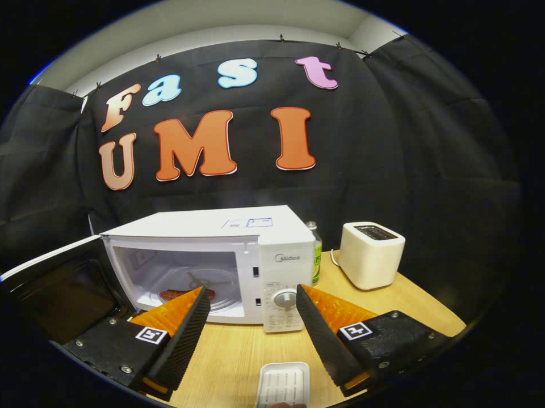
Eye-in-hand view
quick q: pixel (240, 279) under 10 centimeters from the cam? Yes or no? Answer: no
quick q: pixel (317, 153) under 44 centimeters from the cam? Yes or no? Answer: no
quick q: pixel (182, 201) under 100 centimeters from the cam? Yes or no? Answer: yes
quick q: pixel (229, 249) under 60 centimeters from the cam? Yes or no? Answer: yes
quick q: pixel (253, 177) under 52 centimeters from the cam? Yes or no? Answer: no
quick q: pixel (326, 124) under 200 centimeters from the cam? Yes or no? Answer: yes
